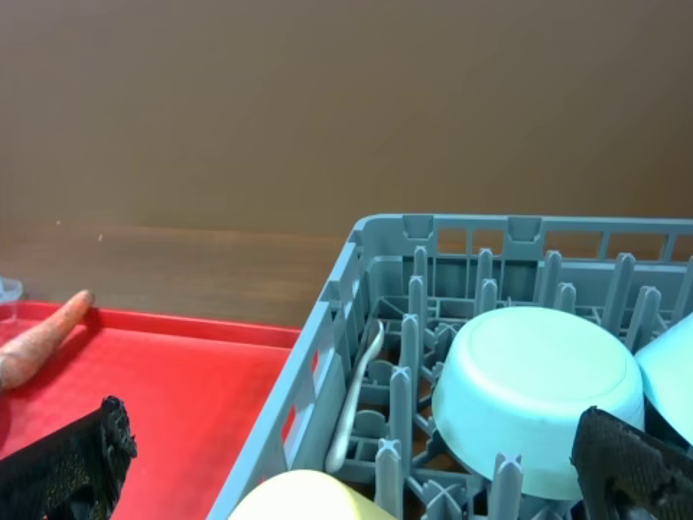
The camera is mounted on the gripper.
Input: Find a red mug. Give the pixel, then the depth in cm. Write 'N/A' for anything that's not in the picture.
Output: N/A
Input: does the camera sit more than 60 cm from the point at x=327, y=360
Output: no
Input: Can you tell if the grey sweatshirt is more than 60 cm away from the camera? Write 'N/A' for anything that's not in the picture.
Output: N/A
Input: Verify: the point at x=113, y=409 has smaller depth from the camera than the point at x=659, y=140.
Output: yes
